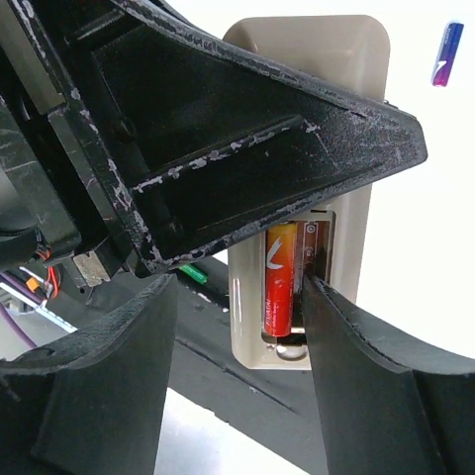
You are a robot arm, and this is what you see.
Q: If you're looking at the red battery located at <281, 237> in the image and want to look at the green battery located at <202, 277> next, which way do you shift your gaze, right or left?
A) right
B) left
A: B) left
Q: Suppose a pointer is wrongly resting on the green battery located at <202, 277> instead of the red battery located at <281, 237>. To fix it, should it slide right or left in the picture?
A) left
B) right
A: B) right
